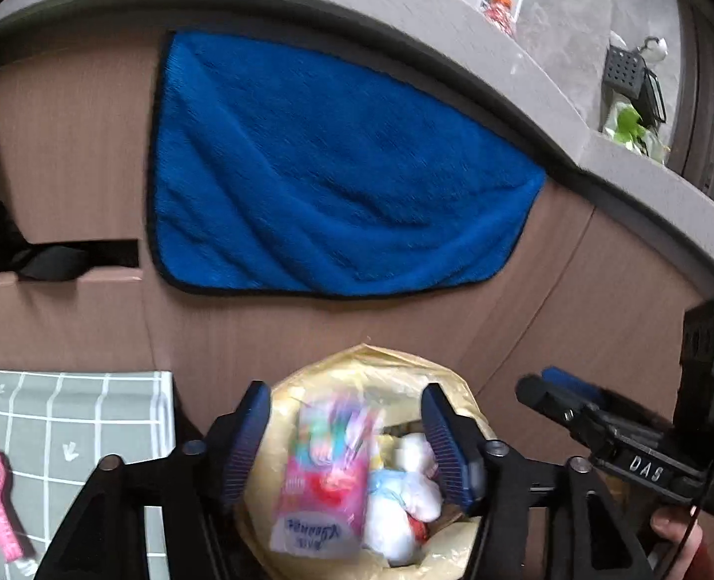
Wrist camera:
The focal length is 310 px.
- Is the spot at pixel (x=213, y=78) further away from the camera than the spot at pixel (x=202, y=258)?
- No
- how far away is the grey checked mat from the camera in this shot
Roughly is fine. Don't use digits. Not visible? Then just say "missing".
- Fifteen centimetres
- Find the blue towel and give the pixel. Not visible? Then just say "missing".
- (x=322, y=169)
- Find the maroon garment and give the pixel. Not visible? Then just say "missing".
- missing
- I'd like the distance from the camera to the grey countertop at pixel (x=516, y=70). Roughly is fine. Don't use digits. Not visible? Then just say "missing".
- Seventeen centimetres
